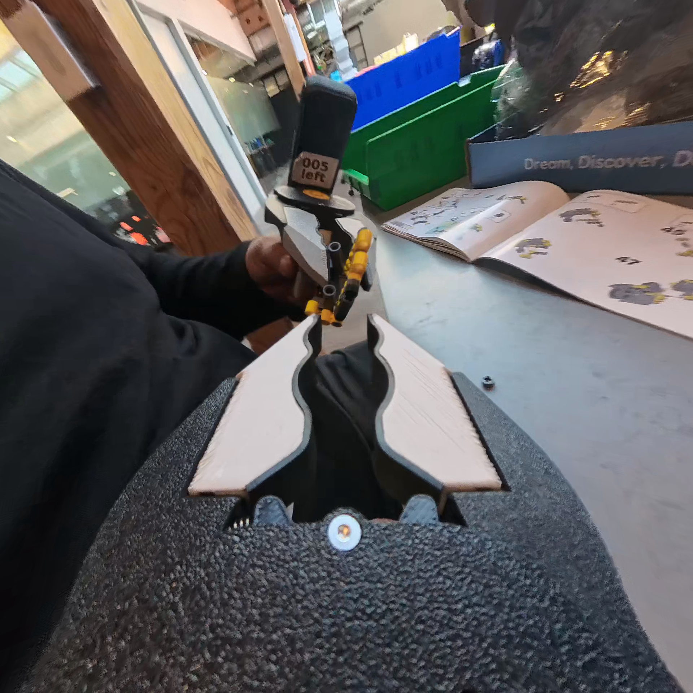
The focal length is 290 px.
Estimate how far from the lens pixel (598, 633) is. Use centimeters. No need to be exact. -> 4 cm.
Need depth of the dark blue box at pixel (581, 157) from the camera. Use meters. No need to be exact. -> 0.29 m.
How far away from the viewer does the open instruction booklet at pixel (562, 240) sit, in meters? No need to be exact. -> 0.24 m.
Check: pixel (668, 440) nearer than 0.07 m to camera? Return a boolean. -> False
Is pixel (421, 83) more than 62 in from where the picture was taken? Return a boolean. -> False
